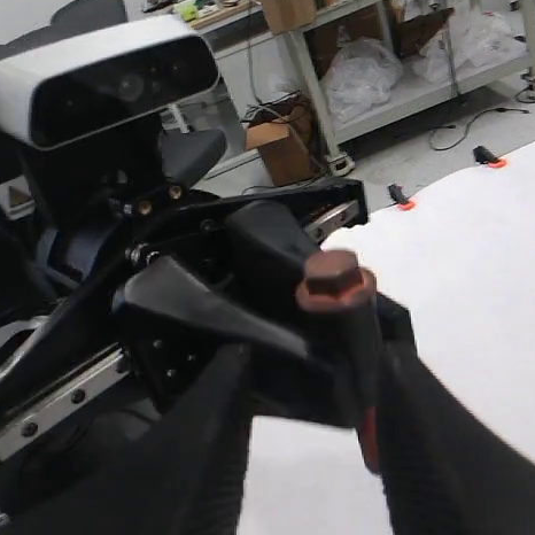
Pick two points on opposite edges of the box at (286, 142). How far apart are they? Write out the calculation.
Physical size ~ 34.3 cm
Edges: (246, 144), (311, 141)
Apparent size = sqrt((311 - 246)**2 + (144 - 141)**2) = 65 px
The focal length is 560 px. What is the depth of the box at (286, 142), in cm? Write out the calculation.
Distance = focal length * physical size / apparent size = 560 * 34.3 / 65 = 295.5 cm
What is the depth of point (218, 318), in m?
0.15
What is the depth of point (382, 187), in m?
2.53
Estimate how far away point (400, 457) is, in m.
0.08
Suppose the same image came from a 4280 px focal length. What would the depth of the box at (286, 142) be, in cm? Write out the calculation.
Distance = focal length * physical size / apparent size = 4280 * 34.3 / 65 = 2258.5 cm
